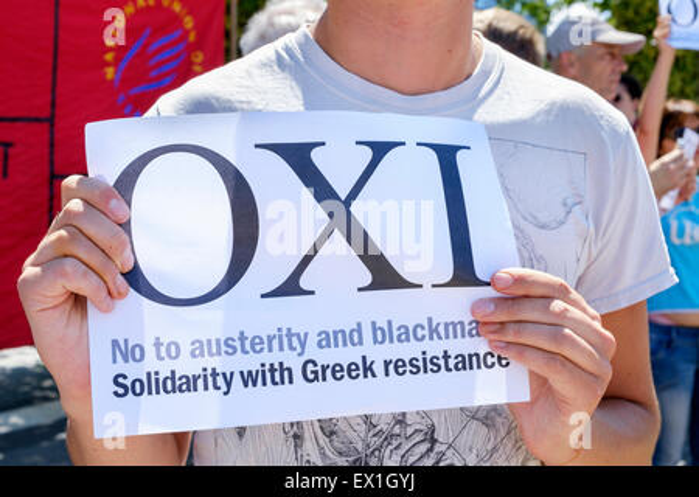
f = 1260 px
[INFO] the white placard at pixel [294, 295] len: 31.3 centimeters.
